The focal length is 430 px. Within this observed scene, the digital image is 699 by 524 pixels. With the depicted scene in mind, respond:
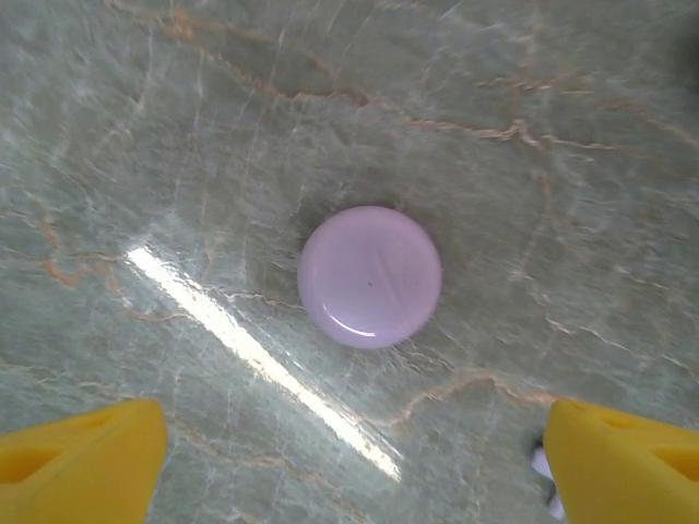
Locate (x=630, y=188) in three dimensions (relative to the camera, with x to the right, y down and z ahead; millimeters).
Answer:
(102, -26, 156)

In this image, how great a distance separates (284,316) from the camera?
163 millimetres

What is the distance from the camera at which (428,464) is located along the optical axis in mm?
172

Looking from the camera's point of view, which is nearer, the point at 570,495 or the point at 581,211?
the point at 570,495

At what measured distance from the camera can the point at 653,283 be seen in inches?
6.33

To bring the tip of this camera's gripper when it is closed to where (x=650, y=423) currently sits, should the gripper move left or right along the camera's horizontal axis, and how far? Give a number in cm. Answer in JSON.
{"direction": "right", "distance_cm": 5.4}

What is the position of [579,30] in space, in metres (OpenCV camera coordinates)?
(0.079, -0.080, 0.148)

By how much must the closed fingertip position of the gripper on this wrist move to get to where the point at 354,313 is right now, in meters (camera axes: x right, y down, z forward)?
(0.000, -0.017, 0.049)

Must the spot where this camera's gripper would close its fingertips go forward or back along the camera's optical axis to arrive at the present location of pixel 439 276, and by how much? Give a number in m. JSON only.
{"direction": "forward", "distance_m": 0.051}

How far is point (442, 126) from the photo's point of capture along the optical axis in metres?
0.152

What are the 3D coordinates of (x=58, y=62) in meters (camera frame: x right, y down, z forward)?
(-0.104, -0.069, 0.149)

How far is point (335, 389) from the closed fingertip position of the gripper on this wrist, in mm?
76

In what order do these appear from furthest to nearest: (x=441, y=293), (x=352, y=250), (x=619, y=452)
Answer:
1. (x=441, y=293)
2. (x=352, y=250)
3. (x=619, y=452)

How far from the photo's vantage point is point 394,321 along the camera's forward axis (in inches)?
5.67

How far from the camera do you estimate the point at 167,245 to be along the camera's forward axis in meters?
0.159

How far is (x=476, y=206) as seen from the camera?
0.157 m

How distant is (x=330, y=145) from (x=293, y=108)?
0.018 meters

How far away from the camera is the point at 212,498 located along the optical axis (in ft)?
0.572

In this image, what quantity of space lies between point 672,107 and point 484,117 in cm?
6.8

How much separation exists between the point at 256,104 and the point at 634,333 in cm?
16.6

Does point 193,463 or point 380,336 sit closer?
point 380,336

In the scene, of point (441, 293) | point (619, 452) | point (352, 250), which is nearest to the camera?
point (619, 452)

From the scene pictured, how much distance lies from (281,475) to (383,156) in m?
0.133

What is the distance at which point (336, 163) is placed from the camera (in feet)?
0.507

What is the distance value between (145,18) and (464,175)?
0.410 ft

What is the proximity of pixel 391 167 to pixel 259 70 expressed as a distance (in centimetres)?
5.8

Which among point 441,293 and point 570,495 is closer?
point 570,495
